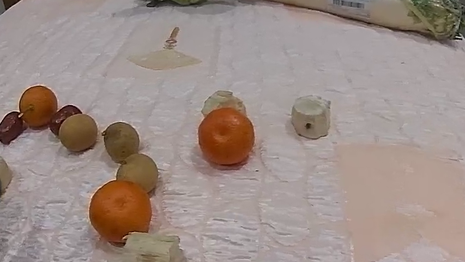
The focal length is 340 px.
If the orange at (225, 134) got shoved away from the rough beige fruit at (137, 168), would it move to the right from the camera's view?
Yes
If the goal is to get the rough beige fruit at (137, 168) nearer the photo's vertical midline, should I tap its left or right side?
Left
